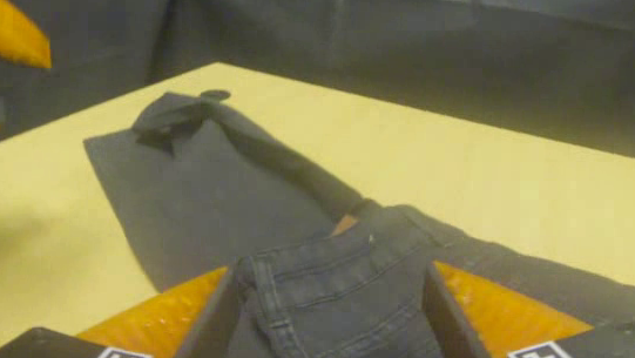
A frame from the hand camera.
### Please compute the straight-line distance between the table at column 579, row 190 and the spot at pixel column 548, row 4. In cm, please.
40.9

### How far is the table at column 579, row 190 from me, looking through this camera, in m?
0.385

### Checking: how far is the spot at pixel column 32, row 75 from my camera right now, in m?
0.838

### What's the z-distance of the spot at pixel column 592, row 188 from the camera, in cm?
38.5

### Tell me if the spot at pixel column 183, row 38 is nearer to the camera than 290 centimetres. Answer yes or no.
yes

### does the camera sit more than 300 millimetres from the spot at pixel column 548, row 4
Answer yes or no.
yes

